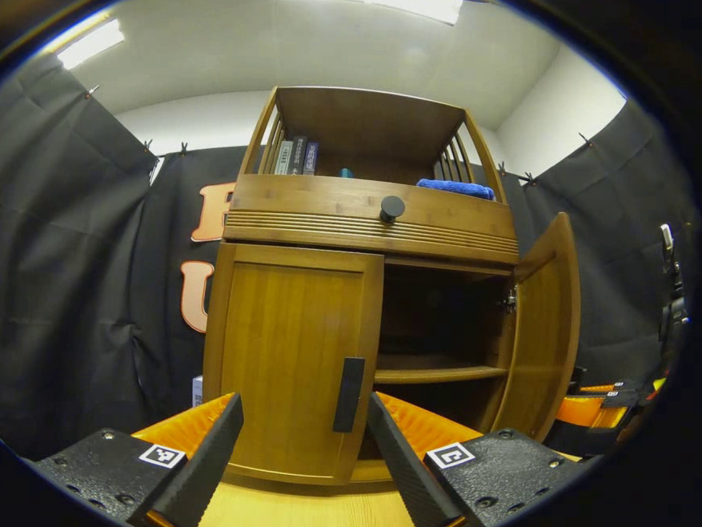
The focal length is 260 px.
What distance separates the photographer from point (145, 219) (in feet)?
3.112

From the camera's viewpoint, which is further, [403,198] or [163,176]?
[163,176]

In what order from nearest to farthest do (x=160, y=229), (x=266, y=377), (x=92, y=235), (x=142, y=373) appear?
(x=266, y=377)
(x=92, y=235)
(x=142, y=373)
(x=160, y=229)

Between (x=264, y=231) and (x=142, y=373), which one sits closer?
(x=264, y=231)

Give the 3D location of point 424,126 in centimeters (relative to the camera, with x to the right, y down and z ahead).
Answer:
(28.1, -53.9, 76.1)

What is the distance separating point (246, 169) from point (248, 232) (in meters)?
0.191

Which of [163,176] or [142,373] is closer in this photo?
[142,373]

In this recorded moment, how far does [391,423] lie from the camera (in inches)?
4.19

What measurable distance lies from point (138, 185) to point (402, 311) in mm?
1363

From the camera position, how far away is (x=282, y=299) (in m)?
0.402

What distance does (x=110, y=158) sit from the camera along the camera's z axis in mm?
633

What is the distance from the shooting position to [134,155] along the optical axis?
2.647 ft

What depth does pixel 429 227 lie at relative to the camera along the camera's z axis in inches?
16.83

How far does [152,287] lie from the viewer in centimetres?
91.6

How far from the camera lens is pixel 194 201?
107.2 centimetres

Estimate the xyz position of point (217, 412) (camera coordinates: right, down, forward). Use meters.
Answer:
(-0.068, 0.093, 0.102)

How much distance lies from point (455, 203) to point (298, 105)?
630 millimetres

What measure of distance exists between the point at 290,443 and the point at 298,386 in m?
0.140

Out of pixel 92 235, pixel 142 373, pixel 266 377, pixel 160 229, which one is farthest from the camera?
pixel 160 229

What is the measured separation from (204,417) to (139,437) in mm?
42

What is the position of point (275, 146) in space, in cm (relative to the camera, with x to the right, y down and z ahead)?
(-21.8, -41.8, 69.6)

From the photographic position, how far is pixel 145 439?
53 mm

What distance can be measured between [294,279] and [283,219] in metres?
0.123
